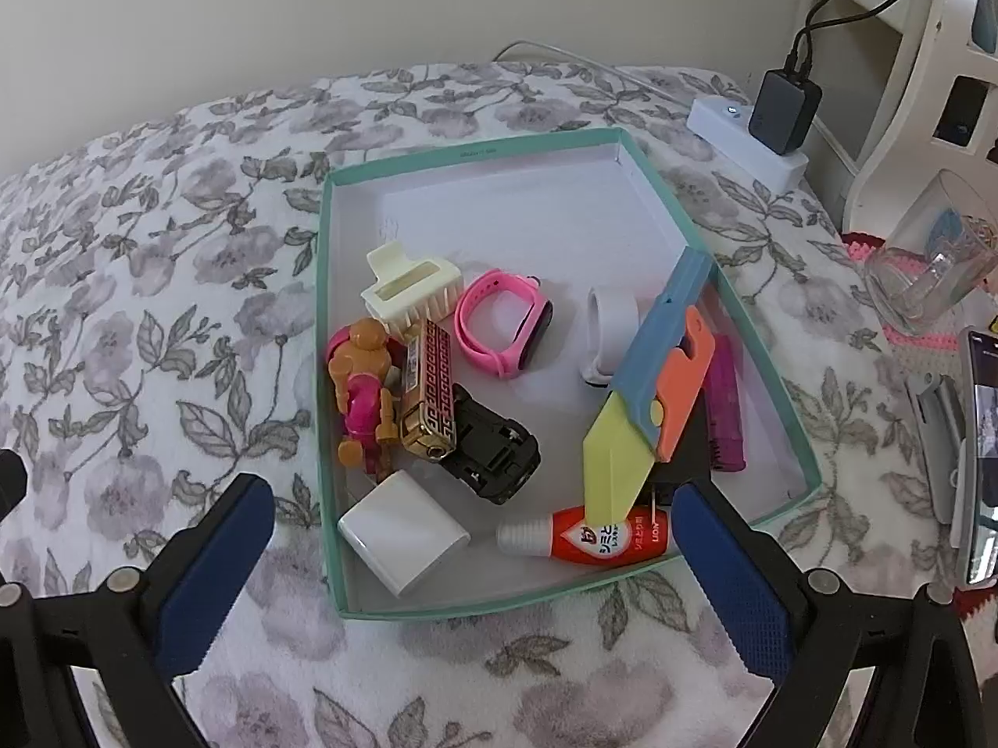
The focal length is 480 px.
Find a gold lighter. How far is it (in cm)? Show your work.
Location: (430, 404)
Edge pixels: (402, 392), (453, 389)
Apparent size = √((453 − 402)² + (392 − 389)²) = 51 px
True size ≈ 2.4 cm
Distance from the camera = focal length × true size ÷ apparent size = 480 × 2.4 ÷ 51 = 22.6 cm
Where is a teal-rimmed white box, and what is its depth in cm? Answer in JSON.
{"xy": [757, 427], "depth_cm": 22.6}
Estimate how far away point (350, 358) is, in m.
0.229
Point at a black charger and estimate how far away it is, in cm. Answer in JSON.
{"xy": [781, 115], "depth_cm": 29.7}
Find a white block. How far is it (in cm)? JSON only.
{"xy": [402, 533], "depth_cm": 18.9}
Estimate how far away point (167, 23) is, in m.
0.438
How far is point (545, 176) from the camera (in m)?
0.350
